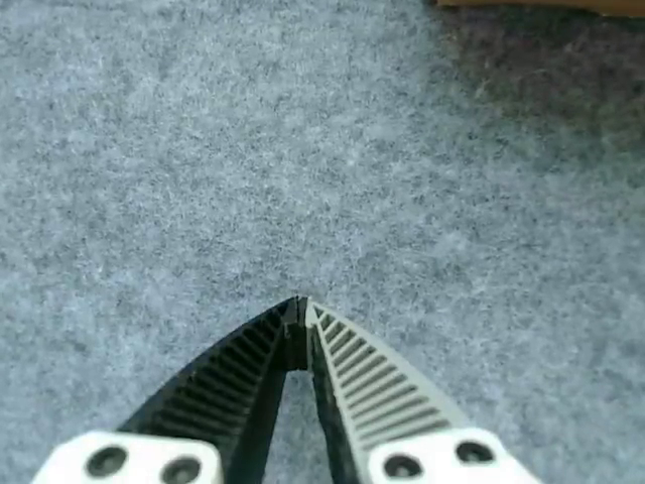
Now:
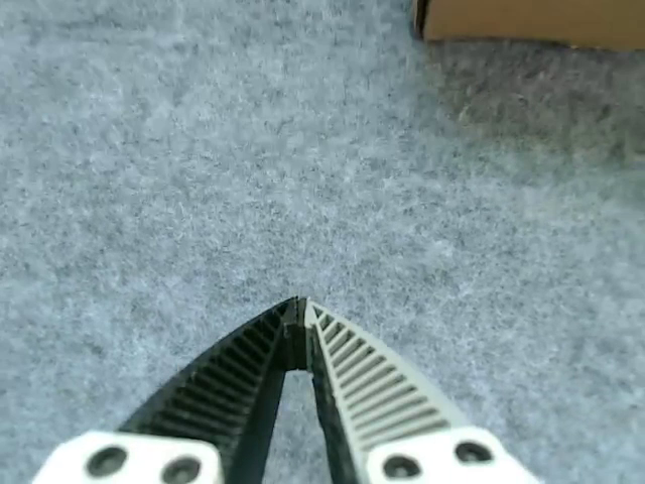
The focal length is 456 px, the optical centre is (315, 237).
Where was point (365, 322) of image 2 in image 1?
[369, 320]
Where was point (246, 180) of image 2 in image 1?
[240, 163]
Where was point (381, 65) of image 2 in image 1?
[389, 34]
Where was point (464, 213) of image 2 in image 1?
[479, 202]
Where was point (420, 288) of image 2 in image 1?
[430, 284]
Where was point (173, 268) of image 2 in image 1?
[161, 260]
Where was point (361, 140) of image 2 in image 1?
[366, 119]
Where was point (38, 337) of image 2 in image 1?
[17, 332]
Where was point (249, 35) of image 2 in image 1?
[242, 0]
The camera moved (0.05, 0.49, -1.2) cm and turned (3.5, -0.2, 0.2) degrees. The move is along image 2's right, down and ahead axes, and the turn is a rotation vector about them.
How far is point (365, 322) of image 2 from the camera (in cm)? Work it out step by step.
In image 1: (369, 320)
Lens distortion: small
Without the rotation = (369, 320) rotated by (-3.5, 0.2, -0.2) degrees = (372, 349)
Disparity in y = 349 - 322 = 27 px
Pixels from centre = 349 - 237 = 112 px
Depth = (focal length * move down - pixels from centre * move ahead) / disparity = (456 * 0.49 - 112 * (-1.2)) / 27 = (223.44 - (-134.4)) / 27 = 357.84 / 27 = 13.3 cm
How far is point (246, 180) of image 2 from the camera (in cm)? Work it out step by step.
In image 1: (240, 163)
Lens distortion: small
Without the rotation = (240, 163) rotated by (-3.5, 0.2, -0.2) degrees = (242, 192)
Disparity in y = 192 - 180 = 12 px
Pixels from centre = 192 - 237 = -45 px
Depth = (focal length * move down - pixels from centre * move ahead) / disparity = (456 * 0.49 - (-45) * (-1.2)) / 12 = (223.44 - 54) / 12 = 169.44 / 12 = 14.1 cm
